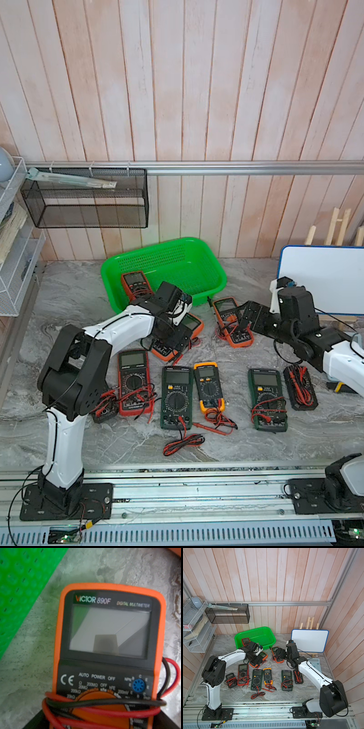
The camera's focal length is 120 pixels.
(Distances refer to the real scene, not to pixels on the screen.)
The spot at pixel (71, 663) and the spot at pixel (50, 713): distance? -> The distance is about 3.0 centimeters.
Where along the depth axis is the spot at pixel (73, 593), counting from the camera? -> It's 8.2 centimeters away.
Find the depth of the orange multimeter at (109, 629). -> Approximately 7.7 centimeters.
